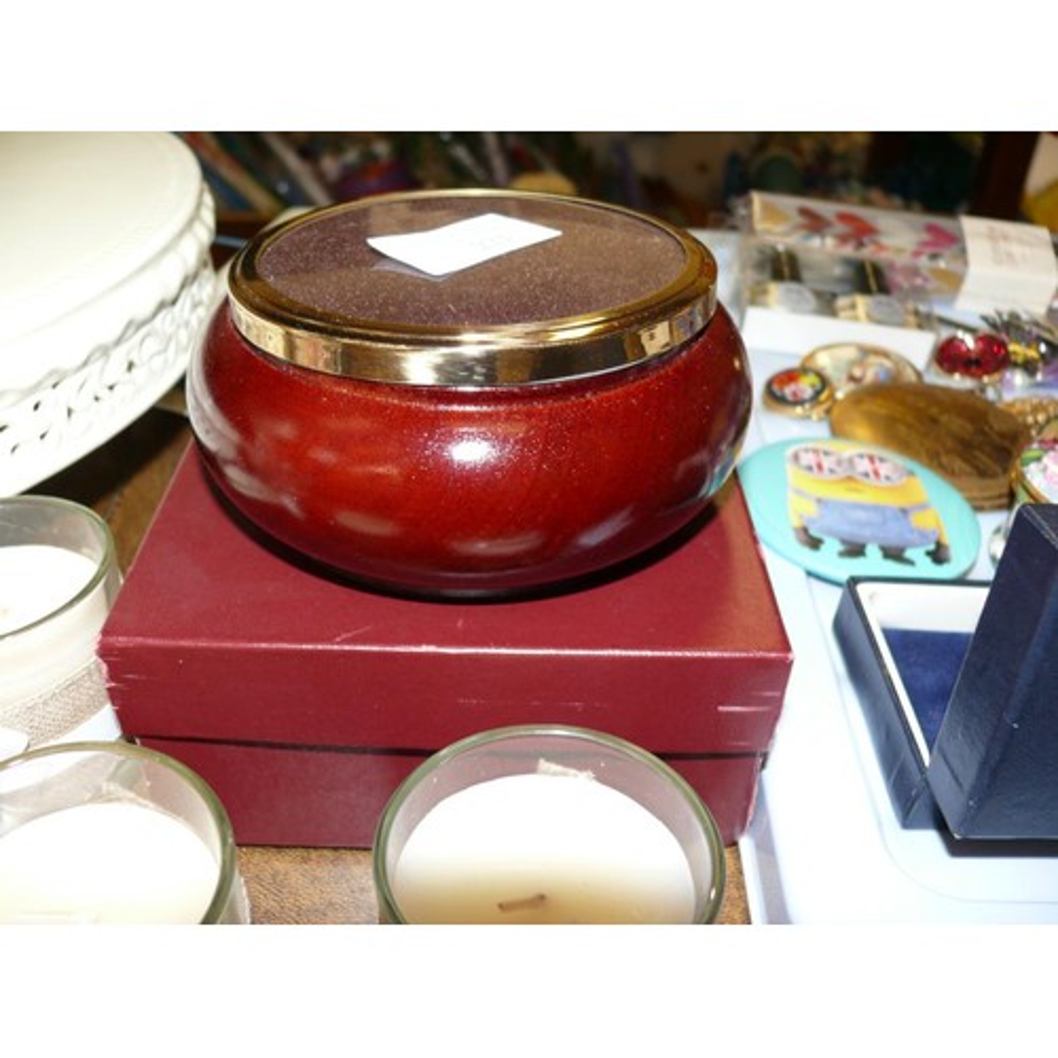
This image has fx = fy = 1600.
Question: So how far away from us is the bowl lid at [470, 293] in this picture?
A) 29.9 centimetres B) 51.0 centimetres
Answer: A

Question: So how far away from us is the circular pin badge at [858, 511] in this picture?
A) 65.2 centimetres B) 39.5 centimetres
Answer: B

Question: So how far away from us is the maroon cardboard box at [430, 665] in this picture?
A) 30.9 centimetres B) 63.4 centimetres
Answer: A

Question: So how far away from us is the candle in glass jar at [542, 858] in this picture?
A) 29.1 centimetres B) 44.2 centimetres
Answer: A

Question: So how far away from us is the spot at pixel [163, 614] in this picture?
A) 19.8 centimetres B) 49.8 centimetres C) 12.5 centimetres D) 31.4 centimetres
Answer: D

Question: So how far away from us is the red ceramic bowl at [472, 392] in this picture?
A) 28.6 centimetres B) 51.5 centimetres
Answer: A

